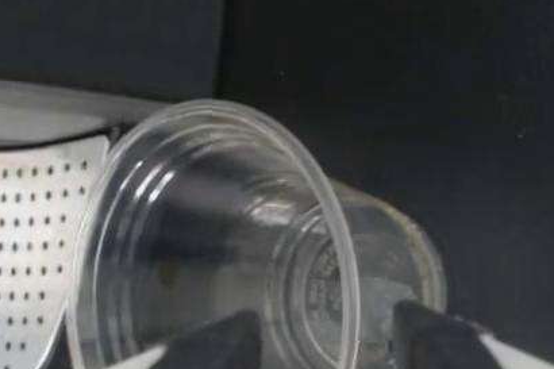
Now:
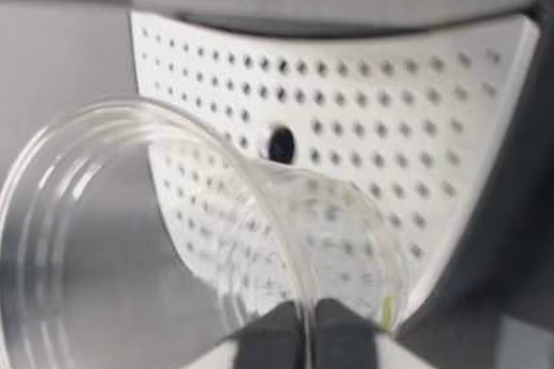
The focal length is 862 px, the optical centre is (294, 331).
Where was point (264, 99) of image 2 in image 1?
out of view
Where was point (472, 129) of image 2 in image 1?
[71, 220]
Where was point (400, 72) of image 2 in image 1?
[28, 176]
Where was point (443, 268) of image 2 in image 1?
[57, 332]
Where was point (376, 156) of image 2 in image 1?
[12, 243]
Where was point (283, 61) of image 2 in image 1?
out of view
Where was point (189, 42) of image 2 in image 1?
out of view
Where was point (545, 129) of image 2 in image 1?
hidden
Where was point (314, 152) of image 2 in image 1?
out of view
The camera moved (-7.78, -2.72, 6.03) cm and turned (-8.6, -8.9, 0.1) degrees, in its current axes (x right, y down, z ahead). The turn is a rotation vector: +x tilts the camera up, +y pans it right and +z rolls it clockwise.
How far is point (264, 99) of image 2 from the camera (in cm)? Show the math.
Match in image 1: out of view, so can't triangulate
Depth by eye ≈ 28.9 cm
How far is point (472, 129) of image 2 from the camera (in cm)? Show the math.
Match in image 1: (71, 220)
Lens distortion: small
With the camera's turn undone = (71, 220) rotated by (8.6, 8.9, -0.1) degrees = (205, 90)
Disparity in x = 205 - 472 = -267 px
Pixels from centre = 205 - 294 = -89 px
Depth = (focal length × move right - pixels from centre × move ahead) / disparity = (862 × (-7.78) - (-89) × 6.03) / (-267) = (-6706.36 - (-536.67)) / (-267) = -6169.69 / (-267) = 23.1 cm
